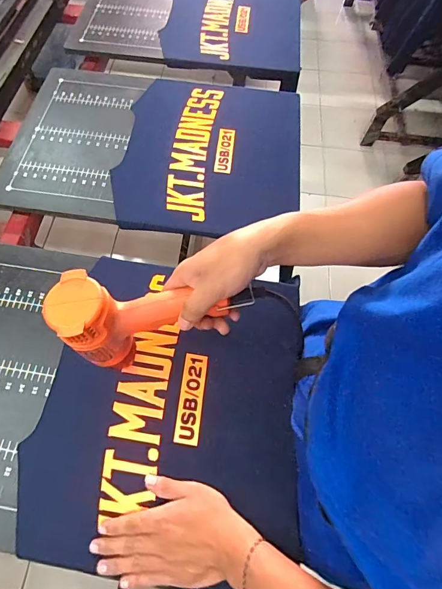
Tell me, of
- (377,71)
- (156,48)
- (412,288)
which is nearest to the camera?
(412,288)

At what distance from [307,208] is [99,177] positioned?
1.282 m

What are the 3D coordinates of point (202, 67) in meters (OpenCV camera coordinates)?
(-0.050, -0.591, 0.866)

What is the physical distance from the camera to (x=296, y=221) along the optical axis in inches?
15.35

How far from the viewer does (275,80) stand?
0.900m

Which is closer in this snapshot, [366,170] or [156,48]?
[156,48]

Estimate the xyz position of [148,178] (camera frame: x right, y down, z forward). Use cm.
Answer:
(-14.8, -23.9, 71.0)

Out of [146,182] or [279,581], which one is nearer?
[279,581]

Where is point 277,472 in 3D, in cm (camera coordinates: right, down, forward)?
(6.8, 22.1, 55.3)

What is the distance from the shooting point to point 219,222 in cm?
69.2

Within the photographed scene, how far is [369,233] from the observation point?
16.42 inches

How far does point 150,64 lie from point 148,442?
2.772 ft

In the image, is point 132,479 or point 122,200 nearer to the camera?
point 132,479

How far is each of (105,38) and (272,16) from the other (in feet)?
1.615

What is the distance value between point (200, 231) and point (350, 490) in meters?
0.449

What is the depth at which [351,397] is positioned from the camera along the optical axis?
1.284 ft

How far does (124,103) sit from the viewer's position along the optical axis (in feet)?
2.555

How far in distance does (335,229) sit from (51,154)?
2.001ft

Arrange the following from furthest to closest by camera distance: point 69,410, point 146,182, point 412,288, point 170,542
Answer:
point 146,182, point 69,410, point 170,542, point 412,288

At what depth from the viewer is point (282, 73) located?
88.0cm

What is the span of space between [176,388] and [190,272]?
0.252m

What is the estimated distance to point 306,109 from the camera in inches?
81.68

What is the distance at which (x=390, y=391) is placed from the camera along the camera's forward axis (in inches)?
13.37
